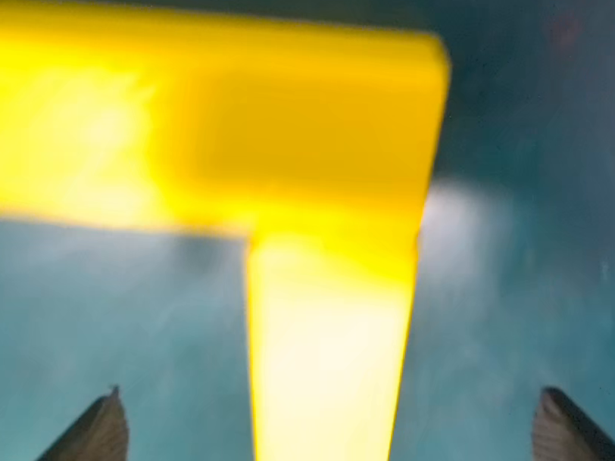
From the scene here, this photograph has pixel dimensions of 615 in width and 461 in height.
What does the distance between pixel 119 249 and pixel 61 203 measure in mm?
25

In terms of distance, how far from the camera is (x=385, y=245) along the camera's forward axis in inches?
3.48

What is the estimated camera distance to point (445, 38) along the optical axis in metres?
0.08

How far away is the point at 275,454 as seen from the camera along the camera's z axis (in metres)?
0.12

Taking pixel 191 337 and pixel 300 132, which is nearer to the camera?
pixel 300 132

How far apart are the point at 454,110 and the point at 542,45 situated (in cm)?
1.7

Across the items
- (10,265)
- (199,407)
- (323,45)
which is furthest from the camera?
(199,407)

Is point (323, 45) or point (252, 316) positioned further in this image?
point (252, 316)

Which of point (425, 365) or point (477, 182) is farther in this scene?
point (425, 365)

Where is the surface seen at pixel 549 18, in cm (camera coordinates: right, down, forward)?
(3.9, -3.2, 7.7)

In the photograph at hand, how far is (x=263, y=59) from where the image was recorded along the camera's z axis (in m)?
0.07

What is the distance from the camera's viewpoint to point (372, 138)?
0.08m

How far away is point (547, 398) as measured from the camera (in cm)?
9.2

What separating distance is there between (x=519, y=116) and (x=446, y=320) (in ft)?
0.15

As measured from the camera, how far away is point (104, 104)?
7.8cm

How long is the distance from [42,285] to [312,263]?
0.07 metres

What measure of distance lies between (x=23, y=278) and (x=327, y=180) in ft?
0.25

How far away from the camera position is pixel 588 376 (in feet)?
0.40

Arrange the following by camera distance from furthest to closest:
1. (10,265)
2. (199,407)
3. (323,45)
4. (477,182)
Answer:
(199,407) → (10,265) → (477,182) → (323,45)

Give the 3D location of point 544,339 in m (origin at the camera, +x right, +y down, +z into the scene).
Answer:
(0.053, 0.022, 0.118)

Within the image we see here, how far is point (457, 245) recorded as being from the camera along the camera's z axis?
104 mm

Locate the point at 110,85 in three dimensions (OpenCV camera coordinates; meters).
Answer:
(-0.030, -0.021, 0.076)

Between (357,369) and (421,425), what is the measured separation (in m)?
0.04
